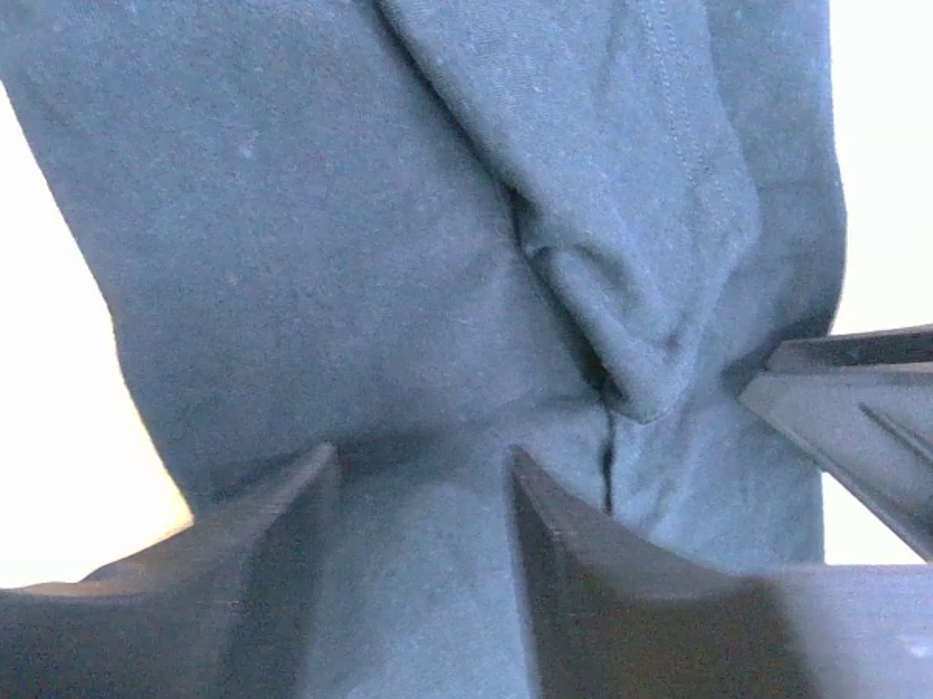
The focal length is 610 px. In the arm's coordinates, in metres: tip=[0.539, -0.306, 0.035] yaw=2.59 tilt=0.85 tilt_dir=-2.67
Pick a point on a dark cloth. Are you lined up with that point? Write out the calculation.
Dark cloth: pixel (422, 236)
Where the gripper would land, going straight down: (392, 433)
Offset right in the picture ≈ 0.009 m
Offset up in the picture ≈ 0.052 m
Picture right, in the arm's axes = (cos(yaw), sin(yaw)) = (cos(2.59), sin(2.59)) = (-0.852, 0.524)
Picture up, in the arm's axes = (-sin(yaw), cos(yaw)) = (-0.524, -0.852)
Move = offset right × picture right + offset up × picture up = 0.009 × (-0.852, 0.524) + 0.052 × (-0.524, -0.852) = (-0.035, -0.040) m
Target = tip + move = (0.539, -0.306) + (-0.035, -0.040) = (0.504, -0.346) m
Distance to move = √((-0.035)² + (-0.040)²) = 0.053 m
Lined up (within 0.02 m)? 0.053 ≥ 0.02, so no
